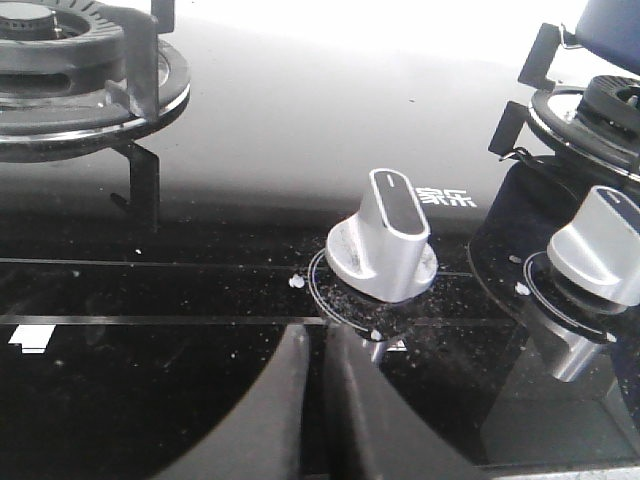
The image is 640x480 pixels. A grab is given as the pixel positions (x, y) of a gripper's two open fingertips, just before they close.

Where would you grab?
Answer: [[298, 240], [461, 292]]

